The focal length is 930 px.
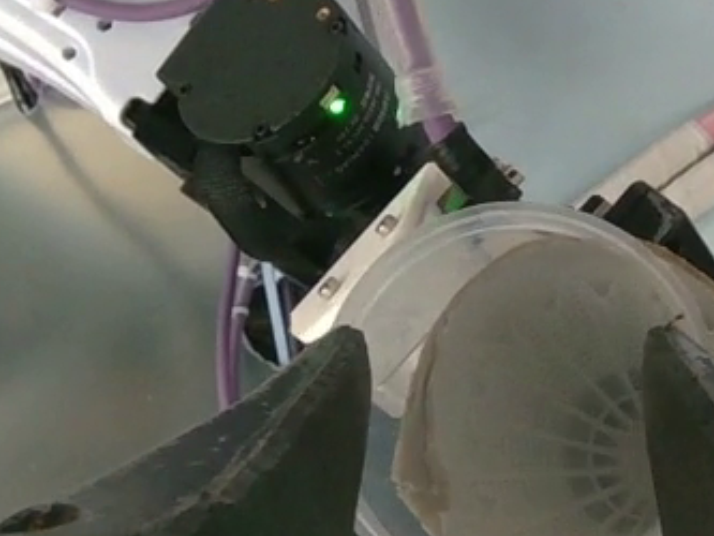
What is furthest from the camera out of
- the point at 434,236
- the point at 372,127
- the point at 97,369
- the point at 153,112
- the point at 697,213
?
the point at 97,369

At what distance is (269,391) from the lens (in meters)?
0.116

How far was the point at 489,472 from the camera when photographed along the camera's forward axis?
15.4 cm

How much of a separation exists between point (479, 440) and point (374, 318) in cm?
4.7

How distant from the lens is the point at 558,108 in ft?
1.992

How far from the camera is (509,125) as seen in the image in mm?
613

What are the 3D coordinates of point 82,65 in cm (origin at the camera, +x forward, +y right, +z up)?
(38.5, -10.7, 8.1)

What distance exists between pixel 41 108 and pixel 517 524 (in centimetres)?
71.1

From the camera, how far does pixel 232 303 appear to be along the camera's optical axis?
0.646 metres

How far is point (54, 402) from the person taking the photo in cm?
68.1

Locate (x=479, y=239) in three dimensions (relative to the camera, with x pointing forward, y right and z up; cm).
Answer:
(18.9, 2.5, 0.6)

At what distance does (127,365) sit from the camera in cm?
66.9

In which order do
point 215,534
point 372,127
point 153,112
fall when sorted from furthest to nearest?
point 153,112
point 372,127
point 215,534

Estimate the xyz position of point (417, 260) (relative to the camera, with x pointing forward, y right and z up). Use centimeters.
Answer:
(19.5, 1.3, 0.2)

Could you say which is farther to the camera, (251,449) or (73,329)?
(73,329)

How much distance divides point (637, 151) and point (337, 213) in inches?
13.43

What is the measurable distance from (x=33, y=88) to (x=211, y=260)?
0.229 meters

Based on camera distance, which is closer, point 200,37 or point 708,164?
point 200,37

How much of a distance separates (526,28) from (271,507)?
0.592 metres

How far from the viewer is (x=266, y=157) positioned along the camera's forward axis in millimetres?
270

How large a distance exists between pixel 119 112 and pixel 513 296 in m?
0.254

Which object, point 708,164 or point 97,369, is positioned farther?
point 97,369

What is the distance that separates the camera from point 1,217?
760 millimetres
